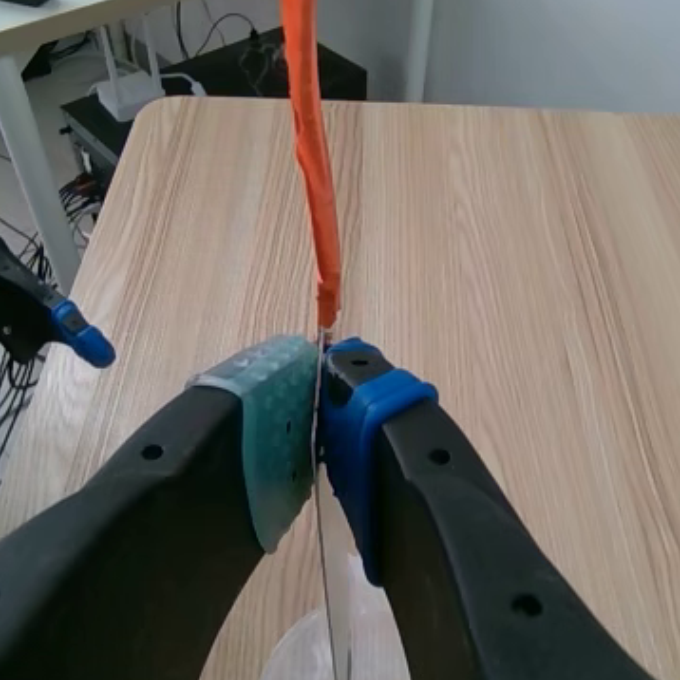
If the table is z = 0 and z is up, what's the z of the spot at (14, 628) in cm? 31.9 centimeters
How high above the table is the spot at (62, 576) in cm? 31.6 centimeters
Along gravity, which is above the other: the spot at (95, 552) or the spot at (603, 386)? the spot at (95, 552)
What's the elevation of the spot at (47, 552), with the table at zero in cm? 31.5 centimeters
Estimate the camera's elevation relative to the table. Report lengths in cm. 38.2 centimeters
